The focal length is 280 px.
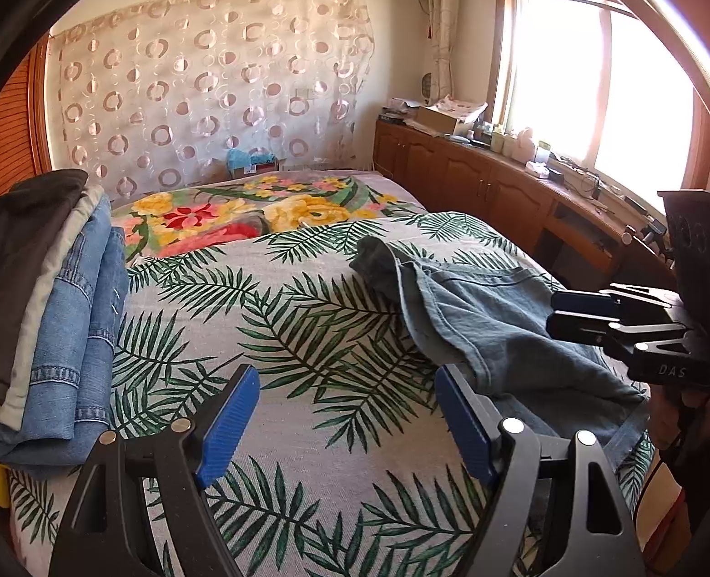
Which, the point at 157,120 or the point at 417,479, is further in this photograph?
the point at 157,120

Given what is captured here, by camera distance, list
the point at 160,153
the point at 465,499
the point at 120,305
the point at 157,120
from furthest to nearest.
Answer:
the point at 160,153, the point at 157,120, the point at 120,305, the point at 465,499

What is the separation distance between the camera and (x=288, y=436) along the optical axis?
157 mm

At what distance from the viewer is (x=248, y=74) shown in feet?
4.338

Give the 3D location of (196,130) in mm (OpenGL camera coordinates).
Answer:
(-1007, 1030, -1400)

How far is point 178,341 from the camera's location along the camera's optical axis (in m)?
0.200

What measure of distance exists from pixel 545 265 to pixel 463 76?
56.18 inches

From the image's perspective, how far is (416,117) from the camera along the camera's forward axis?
164.4cm

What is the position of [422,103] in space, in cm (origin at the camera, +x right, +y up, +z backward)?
(53.0, 143.4, -179.7)

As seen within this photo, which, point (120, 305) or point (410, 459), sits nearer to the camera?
point (410, 459)

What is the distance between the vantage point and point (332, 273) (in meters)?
0.287

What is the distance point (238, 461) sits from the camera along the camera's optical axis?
138 millimetres

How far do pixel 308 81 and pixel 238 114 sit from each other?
1.701 ft

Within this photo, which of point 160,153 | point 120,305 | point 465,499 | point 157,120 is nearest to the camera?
point 465,499

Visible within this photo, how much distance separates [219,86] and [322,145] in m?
0.865

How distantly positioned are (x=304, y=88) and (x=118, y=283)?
1895 mm

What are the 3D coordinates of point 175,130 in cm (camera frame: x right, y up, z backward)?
(-112.5, 102.2, -132.2)

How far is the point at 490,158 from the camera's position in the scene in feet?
4.046

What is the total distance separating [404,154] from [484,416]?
6.586ft

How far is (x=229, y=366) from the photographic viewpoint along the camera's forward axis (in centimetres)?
19.1

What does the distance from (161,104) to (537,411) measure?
2073 mm

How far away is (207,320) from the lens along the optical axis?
221 mm

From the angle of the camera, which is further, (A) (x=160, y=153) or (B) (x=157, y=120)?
(A) (x=160, y=153)
